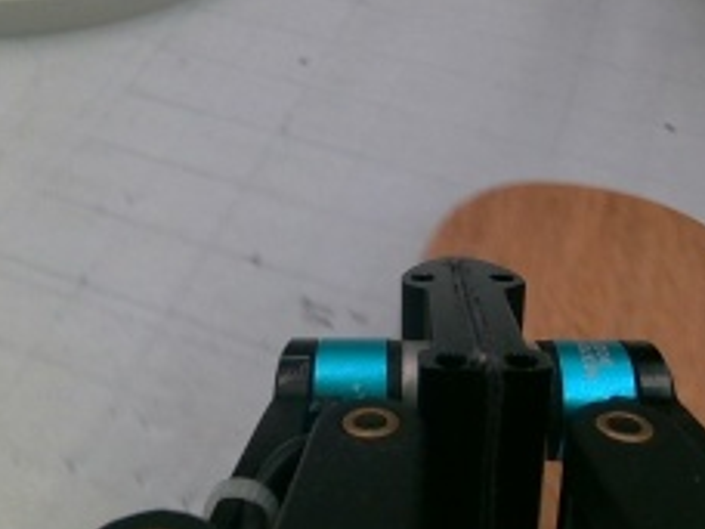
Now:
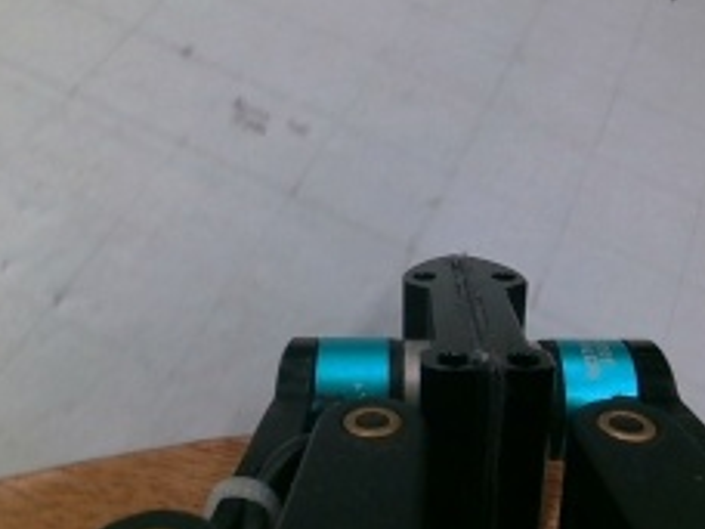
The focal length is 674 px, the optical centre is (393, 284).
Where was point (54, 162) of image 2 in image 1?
[170, 381]
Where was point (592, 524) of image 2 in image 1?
on the gripper
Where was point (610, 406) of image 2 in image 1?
on the gripper
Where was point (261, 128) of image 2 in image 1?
[331, 323]
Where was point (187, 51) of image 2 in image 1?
[260, 260]
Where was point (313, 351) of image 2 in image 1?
on the gripper
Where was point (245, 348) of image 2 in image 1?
hidden
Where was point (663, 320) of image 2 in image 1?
hidden
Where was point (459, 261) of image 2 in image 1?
on the gripper
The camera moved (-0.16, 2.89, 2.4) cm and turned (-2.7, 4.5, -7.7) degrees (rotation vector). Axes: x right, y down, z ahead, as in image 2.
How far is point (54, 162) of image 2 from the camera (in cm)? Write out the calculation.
In image 1: (170, 381)
Lens distortion: small
Corrected for the turn = (170, 381) rotated by (2.7, -4.5, 7.7) degrees = (102, 316)
Parallax in y = 316 - 162 = 154 px
Pixels from centre = 316 - 284 = 32 px
Depth = (focal length * move down - pixels from centre * move ahead) / parallax = (674 * 2.89 - 32 * 2.4) / 154 = (1947.86 - 76.8) / 154 = 1871.06 / 154 = 12.1 cm
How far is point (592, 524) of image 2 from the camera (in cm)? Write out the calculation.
In image 1: it moves with the camera, so can't triangulate
Depth ≈ 6.2 cm
